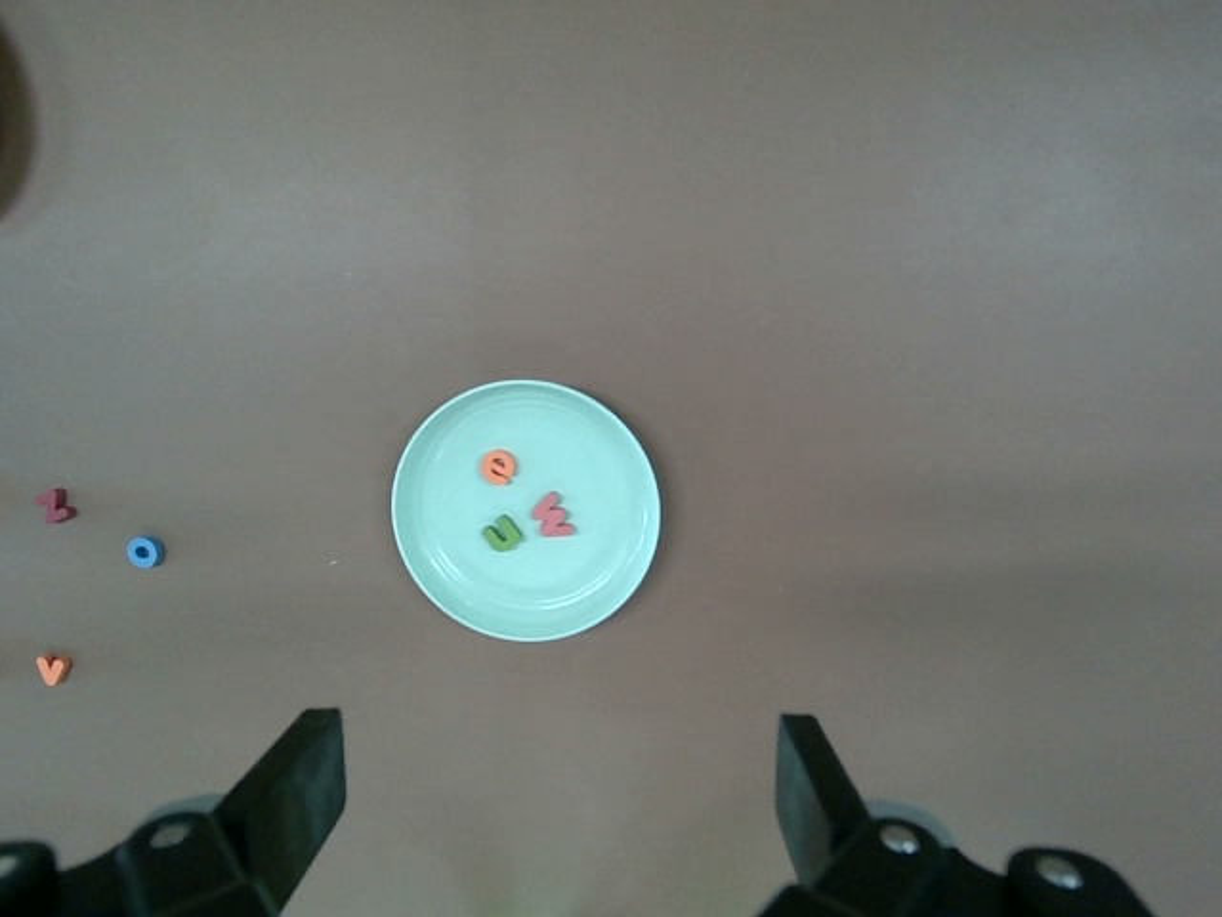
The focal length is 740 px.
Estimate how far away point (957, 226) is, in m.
0.514
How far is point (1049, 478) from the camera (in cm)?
54.3
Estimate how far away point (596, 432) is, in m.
0.545
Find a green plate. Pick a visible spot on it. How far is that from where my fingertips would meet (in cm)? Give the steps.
Where the fingertips would meet: pixel (567, 730), depth ≈ 16.4 cm
Green plate: pixel (440, 554), depth ≈ 57.1 cm
Forward = object depth - fingertip depth = 57.1 - 16.4 = 40.7 cm
Right of the fingertips ≈ -12.5 cm
Down from the fingertips ≈ 1.2 cm
Total distance = sqrt(forward^2 + right^2 + down^2) = sqrt(40.7^2 + (-12.5)^2 + 1.2^2) = 42.6 cm
